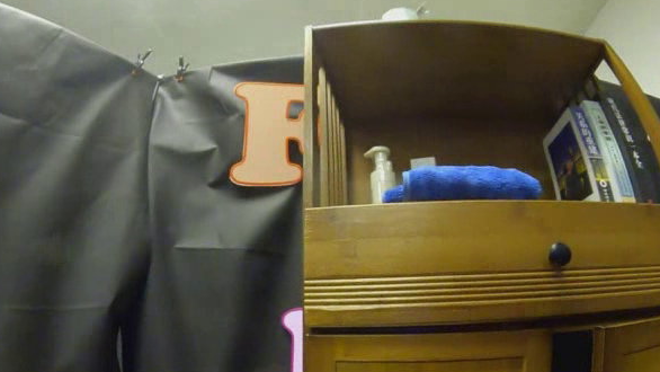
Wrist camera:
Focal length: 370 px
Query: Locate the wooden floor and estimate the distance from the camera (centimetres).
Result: No wooden floor in this image
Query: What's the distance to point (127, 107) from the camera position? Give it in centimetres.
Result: Around 78.7 centimetres
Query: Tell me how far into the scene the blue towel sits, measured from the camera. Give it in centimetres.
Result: Around 41.8 centimetres
